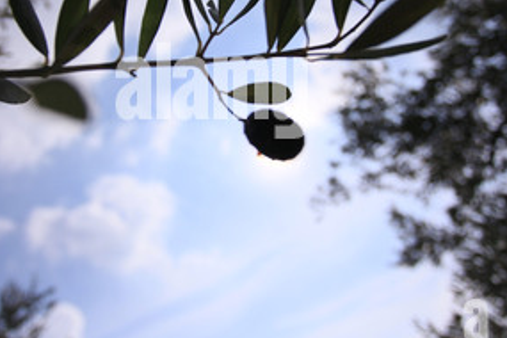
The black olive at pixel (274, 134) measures 0.015 m across.
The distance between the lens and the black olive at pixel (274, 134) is 0.202 m.
